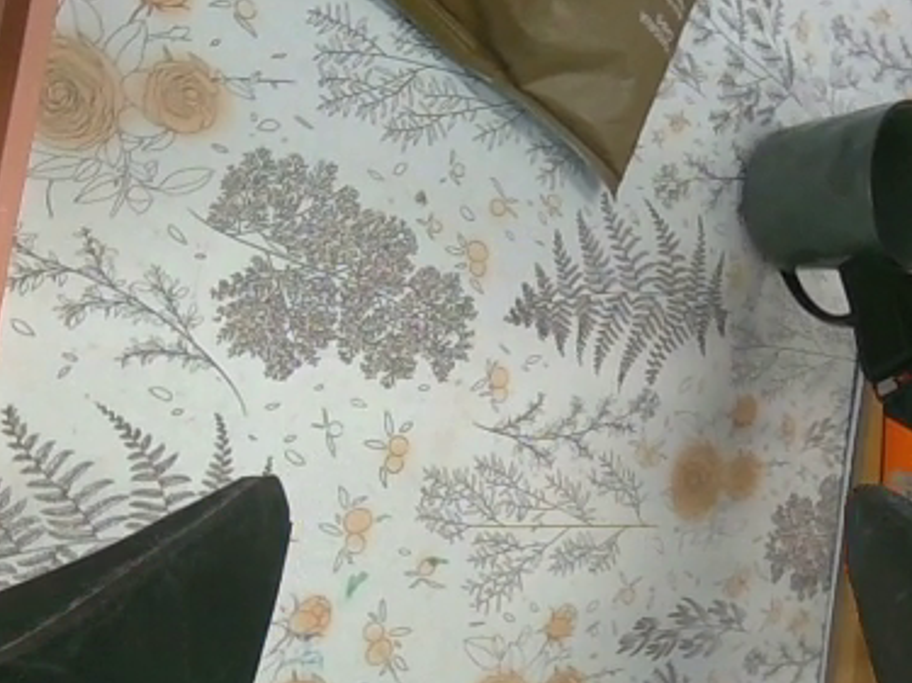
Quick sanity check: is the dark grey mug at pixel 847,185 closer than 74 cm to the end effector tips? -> Yes
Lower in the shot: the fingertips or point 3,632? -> Point 3,632
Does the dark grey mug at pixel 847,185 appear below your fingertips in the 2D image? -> No
